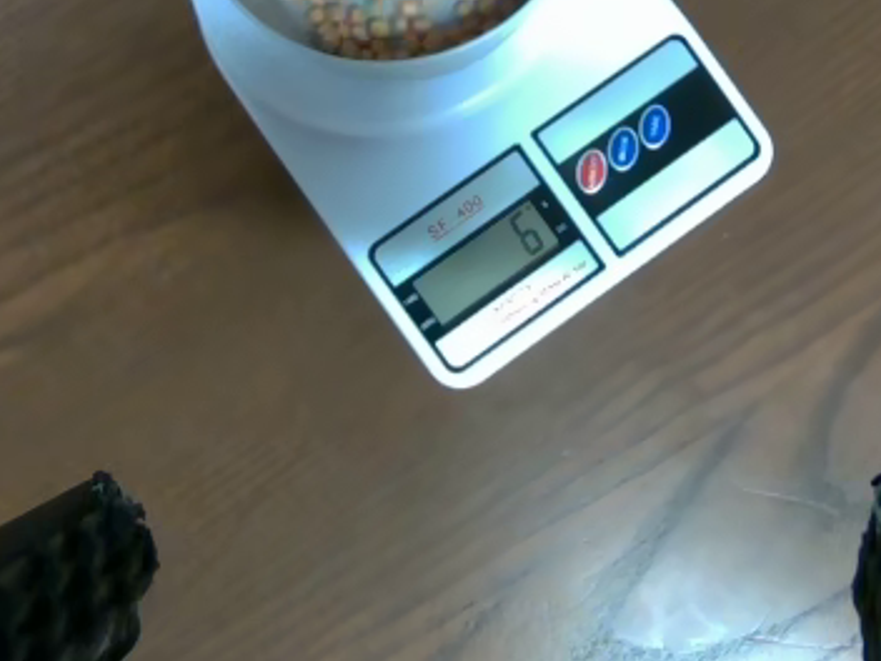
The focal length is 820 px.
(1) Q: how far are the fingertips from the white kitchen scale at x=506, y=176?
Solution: 209 millimeters in a straight line.
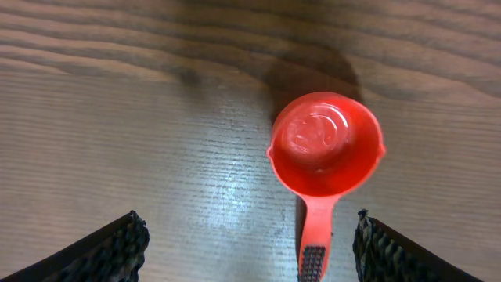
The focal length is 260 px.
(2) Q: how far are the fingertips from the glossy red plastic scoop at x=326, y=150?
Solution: 98 millimeters in a straight line.
